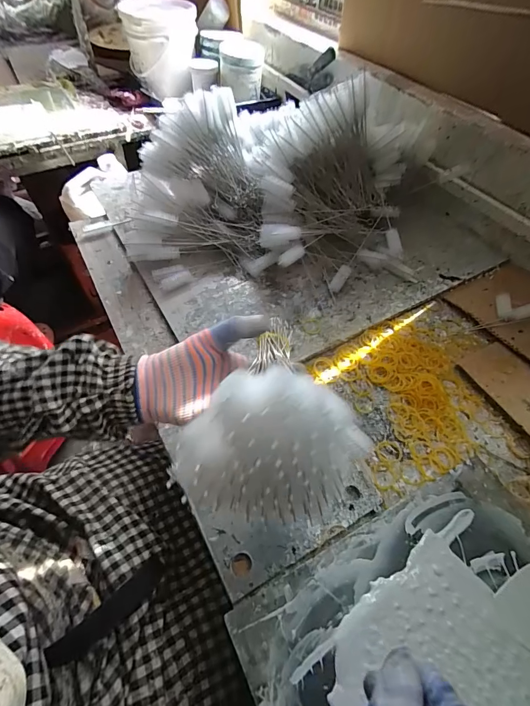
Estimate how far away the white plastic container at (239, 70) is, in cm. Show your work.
Opposite edges: (242, 37), (242, 103)
True size ≈ 17.4 cm
Apparent size = 103 - 37 = 66 px
Focal length ≈ 360 px
Distance from the camera = focal length * true size / apparent size = 360 * 17.4 / 66 = 94.9 cm
